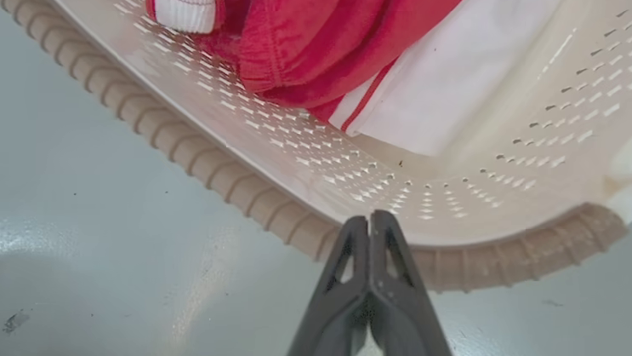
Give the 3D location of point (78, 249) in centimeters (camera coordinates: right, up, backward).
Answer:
(-16.8, -5.0, -31.8)

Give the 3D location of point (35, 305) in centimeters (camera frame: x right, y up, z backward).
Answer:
(-20.8, -9.4, -33.4)

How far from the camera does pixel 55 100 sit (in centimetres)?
31.6

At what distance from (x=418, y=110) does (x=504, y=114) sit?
0.140ft

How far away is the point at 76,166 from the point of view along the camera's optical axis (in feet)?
1.029

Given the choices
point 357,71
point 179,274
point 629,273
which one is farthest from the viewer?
point 179,274

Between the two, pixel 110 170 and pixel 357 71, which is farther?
pixel 110 170

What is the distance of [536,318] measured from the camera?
228mm

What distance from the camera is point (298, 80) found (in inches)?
6.41

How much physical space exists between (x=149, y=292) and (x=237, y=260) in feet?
0.233

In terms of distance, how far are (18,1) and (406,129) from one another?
0.491 ft

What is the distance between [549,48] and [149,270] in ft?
0.919

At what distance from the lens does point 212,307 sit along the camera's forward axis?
0.946 feet

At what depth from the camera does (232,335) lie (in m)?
0.285

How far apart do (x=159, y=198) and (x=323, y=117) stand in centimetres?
16.0

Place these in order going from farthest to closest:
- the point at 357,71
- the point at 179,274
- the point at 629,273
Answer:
the point at 179,274, the point at 629,273, the point at 357,71

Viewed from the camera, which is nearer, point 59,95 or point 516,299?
point 516,299

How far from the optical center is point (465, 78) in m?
0.182

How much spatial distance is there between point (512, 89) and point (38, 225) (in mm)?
336

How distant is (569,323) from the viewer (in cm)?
22.3

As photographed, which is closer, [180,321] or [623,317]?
[623,317]

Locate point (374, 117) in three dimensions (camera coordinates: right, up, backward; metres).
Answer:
(0.027, 0.027, -0.188)

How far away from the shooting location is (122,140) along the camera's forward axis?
11.90 inches
